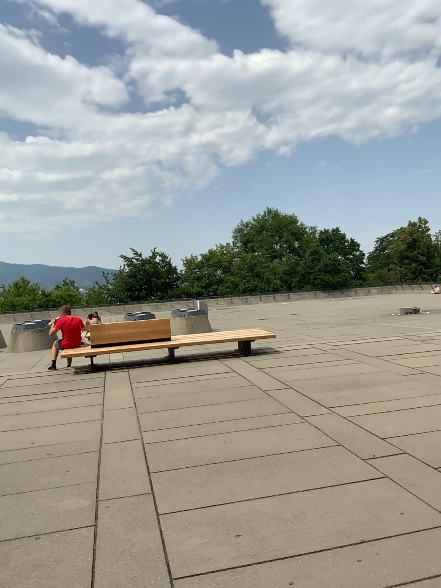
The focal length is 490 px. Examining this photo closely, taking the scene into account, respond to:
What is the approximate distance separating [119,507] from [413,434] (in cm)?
262

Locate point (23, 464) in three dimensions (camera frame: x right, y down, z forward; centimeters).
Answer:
(-171, 148, 422)

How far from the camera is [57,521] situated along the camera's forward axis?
3.19m

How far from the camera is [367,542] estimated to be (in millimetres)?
2729

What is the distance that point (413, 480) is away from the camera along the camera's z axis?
3459 millimetres

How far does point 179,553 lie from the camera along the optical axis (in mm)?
2740

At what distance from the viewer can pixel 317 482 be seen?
353 cm

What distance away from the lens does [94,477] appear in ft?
12.7

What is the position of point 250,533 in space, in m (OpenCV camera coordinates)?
(0.17, 1.43, 2.90)

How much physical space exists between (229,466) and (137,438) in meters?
1.22

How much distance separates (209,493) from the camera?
11.3ft

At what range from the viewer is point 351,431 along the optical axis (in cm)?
455

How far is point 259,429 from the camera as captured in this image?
480cm

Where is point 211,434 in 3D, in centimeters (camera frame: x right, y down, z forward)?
(-10, 138, 475)
